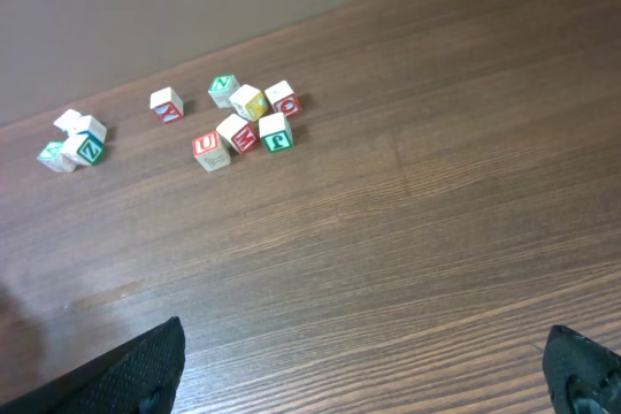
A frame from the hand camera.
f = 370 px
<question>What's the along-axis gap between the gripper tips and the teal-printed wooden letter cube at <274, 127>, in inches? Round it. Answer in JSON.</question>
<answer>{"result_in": 14}</answer>
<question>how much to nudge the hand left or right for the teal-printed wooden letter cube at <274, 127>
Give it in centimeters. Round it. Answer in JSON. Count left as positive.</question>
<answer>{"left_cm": 11}</answer>
